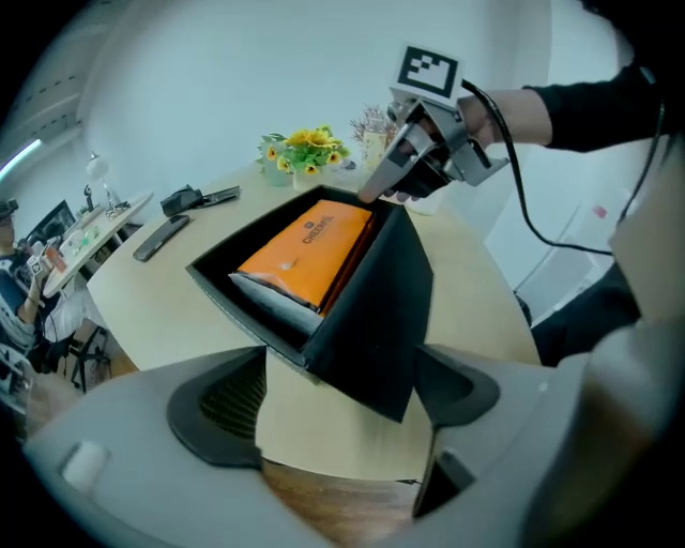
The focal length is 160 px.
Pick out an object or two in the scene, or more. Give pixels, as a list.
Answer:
- tissue pack (304, 252)

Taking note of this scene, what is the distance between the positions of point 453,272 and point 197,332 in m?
0.39

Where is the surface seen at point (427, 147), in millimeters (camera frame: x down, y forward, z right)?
(-123, 126, 85)

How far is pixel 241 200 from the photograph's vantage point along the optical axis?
395mm

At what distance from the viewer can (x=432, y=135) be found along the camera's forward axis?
4.71 inches

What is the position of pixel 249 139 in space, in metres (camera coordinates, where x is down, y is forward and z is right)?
(-0.824, 0.760, -0.575)

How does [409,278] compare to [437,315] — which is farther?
[437,315]

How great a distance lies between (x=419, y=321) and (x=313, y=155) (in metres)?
0.41

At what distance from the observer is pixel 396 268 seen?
0.478 feet

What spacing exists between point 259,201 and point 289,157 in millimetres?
141

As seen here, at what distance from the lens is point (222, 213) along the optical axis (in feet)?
1.13

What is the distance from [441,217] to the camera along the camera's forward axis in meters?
0.40

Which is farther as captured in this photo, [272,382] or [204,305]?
[204,305]

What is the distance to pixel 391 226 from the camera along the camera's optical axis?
0.15 meters

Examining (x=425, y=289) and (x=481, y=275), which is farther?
(x=481, y=275)

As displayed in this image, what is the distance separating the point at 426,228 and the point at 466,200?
1.038ft

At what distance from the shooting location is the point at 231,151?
800mm

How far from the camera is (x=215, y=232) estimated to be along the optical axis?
28.7 cm
